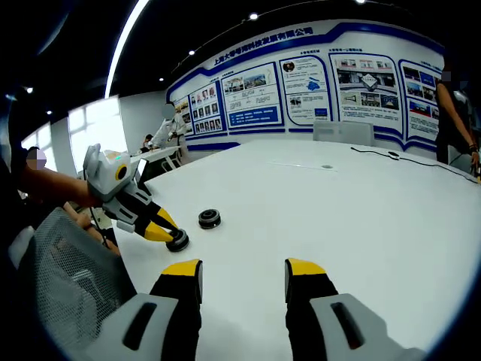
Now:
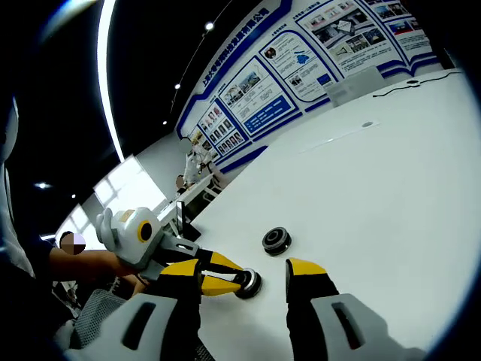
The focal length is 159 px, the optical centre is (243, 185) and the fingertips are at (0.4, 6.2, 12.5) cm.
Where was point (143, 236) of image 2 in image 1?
[118, 175]
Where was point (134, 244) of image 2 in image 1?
[110, 178]
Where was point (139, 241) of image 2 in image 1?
[114, 178]
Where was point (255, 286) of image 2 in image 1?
[182, 243]
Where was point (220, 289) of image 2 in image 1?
[157, 235]
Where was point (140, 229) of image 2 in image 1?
[119, 169]
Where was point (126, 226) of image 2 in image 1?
[110, 163]
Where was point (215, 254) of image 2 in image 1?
[162, 210]
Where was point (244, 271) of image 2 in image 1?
[178, 230]
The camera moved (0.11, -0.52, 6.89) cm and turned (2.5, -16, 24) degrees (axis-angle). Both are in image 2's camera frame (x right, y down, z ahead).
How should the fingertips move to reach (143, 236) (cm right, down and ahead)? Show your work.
Same point in image 1: (118, 175)
Lens distortion: too large to triangulate
Depth: about 15.3 cm
Right of the camera: about -11.7 cm
Down from the camera: about 5.9 cm
Offset = (right, down, depth) - fingertips = (-11.7, 5.9, 15.3) - (0.4, 6.2, 12.5) = (-12.1, -0.3, 2.8) cm
Between the fingers? no
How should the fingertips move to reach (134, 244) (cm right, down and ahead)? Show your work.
Same point in image 1: (110, 178)
Lens distortion: too large to triangulate
Depth: about 14.1 cm
Right of the camera: about -12.4 cm
Down from the camera: about 6.6 cm
Offset = (right, down, depth) - fingertips = (-12.4, 6.6, 14.1) - (0.4, 6.2, 12.5) = (-12.8, 0.4, 1.6) cm
Between the fingers? no
